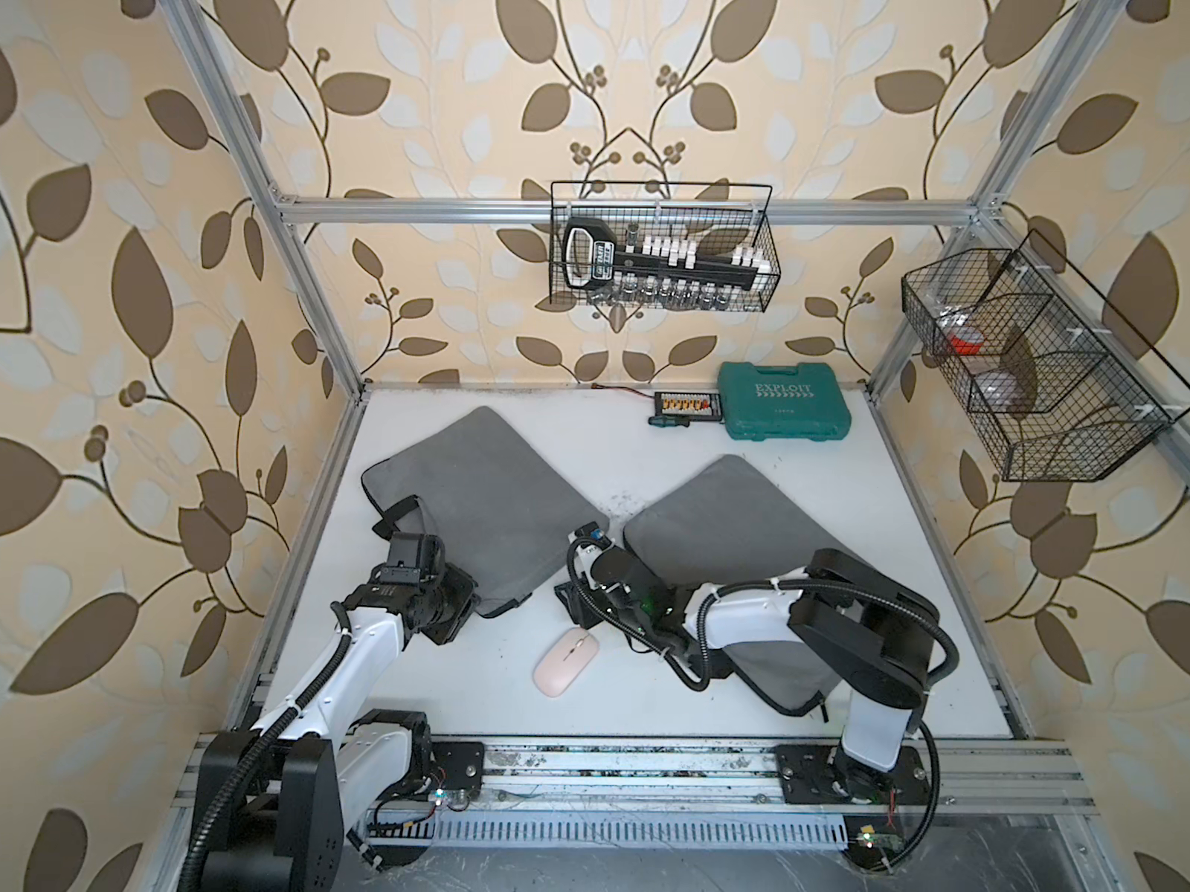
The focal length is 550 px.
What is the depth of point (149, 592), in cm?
69.5
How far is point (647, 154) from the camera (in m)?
0.882
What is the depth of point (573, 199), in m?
0.937
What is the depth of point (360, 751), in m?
0.580
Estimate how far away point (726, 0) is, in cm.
73.1
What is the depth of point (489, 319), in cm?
113.4
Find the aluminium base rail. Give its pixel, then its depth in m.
(555, 778), 0.763 m
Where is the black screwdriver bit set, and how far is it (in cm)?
(671, 409), 117.4 cm
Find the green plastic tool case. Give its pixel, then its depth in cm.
(806, 402), 114.3 cm
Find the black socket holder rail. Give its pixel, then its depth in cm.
(591, 259), 86.8 cm
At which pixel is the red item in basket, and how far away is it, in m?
(965, 340), 0.821 m
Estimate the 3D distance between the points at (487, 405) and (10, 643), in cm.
78.4
